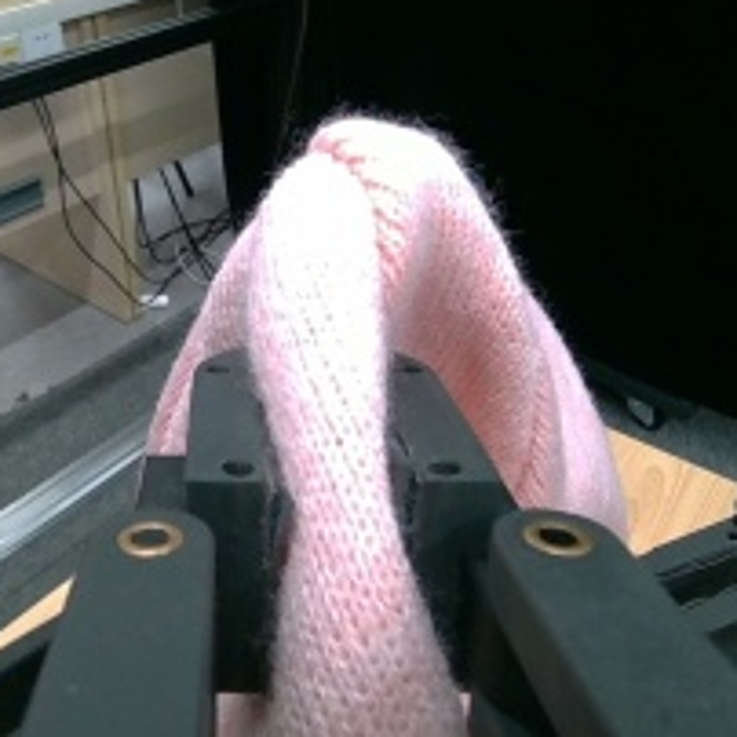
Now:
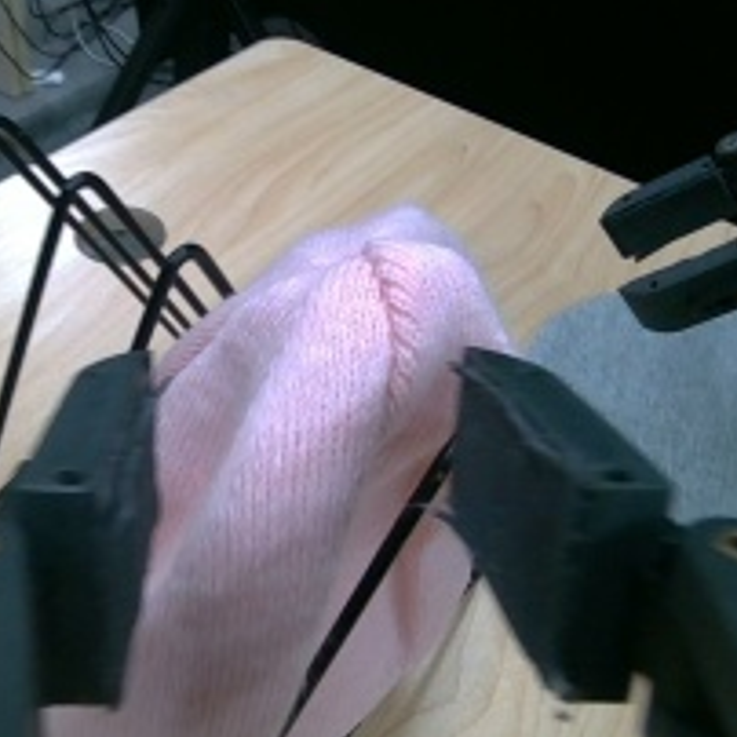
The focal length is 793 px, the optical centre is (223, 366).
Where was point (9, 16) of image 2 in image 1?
[123, 254]
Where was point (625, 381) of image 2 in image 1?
hidden
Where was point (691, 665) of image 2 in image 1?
on the gripper
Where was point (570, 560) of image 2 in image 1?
on the gripper
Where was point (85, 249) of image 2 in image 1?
hidden
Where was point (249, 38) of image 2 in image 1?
hidden
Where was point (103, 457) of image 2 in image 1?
on the gripper
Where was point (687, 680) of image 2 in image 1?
on the gripper
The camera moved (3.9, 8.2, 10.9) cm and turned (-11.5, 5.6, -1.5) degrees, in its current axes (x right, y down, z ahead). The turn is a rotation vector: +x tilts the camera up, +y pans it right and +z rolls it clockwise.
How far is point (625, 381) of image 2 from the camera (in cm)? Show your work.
Match in image 1: hidden, so can't triangulate
Estimated depth ≈ 36.3 cm
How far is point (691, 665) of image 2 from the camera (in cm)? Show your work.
Match in image 1: it moves with the camera, so can't triangulate
Estimated depth ≈ 6.3 cm
